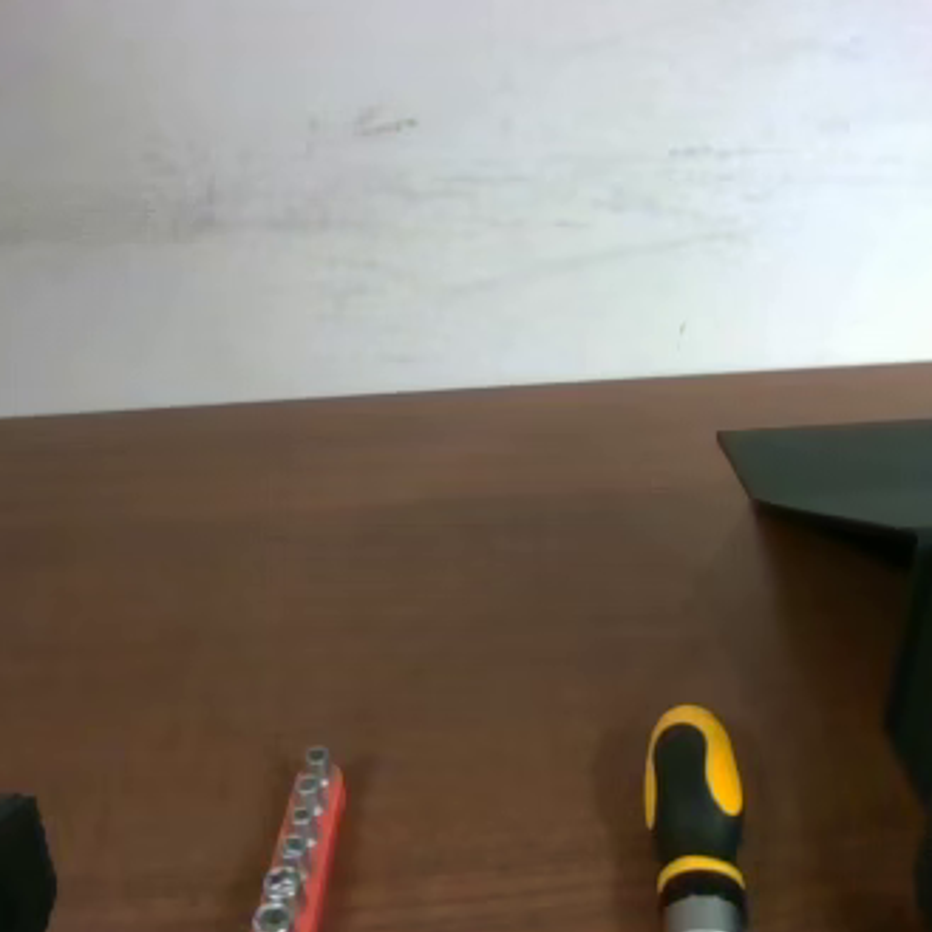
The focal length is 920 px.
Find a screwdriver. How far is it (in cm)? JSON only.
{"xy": [692, 769], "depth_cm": 28.8}
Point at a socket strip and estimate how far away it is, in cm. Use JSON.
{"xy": [290, 916], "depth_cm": 25.8}
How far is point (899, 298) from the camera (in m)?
0.61
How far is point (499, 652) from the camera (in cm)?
38.6
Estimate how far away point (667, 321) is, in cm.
60.6
